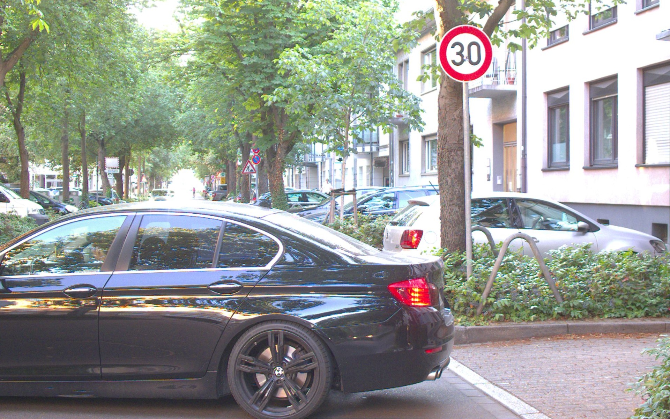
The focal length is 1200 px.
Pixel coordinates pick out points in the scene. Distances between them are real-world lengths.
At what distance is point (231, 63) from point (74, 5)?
13.1m

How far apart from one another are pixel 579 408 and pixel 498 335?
3.31m

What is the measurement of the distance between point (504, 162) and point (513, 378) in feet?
85.5

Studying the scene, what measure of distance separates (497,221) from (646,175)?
9.38 m

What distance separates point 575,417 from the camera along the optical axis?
8077mm

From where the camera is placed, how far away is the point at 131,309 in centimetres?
780

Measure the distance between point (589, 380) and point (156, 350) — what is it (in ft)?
12.2

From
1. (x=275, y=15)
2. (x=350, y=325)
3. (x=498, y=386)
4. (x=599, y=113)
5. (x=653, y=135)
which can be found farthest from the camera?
(x=275, y=15)

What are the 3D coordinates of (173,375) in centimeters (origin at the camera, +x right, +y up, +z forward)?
(-103, -109, 772)

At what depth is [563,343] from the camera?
11.7 metres

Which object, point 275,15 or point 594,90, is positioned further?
point 275,15

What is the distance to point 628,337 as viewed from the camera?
11786mm

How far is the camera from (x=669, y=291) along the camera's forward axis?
12.6m

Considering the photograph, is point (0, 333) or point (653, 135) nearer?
point (0, 333)

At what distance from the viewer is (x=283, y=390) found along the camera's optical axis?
765cm

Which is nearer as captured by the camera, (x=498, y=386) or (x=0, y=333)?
(x=0, y=333)

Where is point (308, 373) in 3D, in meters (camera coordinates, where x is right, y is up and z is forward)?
(-0.15, -1.06, 7.64)

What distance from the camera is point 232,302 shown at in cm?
772

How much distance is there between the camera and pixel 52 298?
25.9ft

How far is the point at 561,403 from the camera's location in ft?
28.0

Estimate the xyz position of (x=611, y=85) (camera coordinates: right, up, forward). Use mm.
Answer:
(6084, 2585, 26078)

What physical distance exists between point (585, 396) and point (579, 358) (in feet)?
6.63

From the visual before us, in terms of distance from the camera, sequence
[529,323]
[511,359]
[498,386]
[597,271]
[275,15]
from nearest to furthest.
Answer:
[498,386], [511,359], [529,323], [597,271], [275,15]
